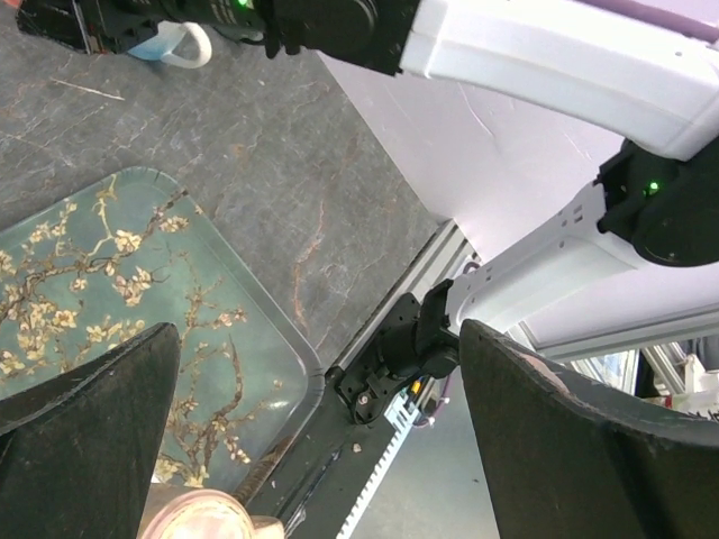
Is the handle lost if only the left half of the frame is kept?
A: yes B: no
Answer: B
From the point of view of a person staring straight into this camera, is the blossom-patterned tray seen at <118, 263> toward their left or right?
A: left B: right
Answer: B
